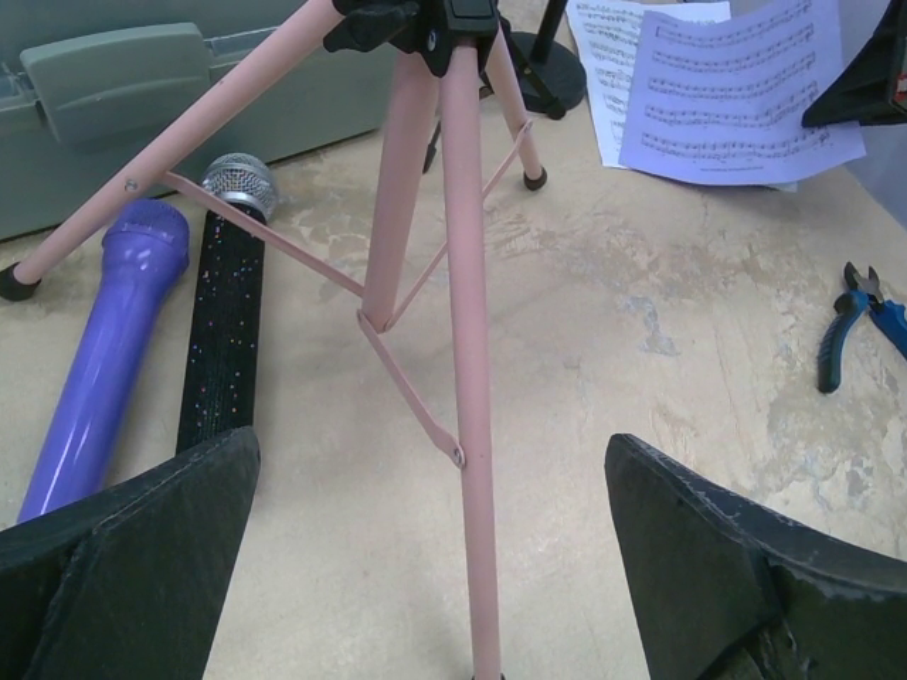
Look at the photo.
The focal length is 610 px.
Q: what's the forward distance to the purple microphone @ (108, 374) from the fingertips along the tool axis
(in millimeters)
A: The purple microphone @ (108, 374): 127 millimeters.
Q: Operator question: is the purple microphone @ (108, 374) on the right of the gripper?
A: No.
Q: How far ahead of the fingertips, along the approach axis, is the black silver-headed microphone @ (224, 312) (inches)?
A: Approximately 6.9 inches.
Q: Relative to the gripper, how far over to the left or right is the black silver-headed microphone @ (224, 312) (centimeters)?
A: Roughly 13.3 centimeters to the left.
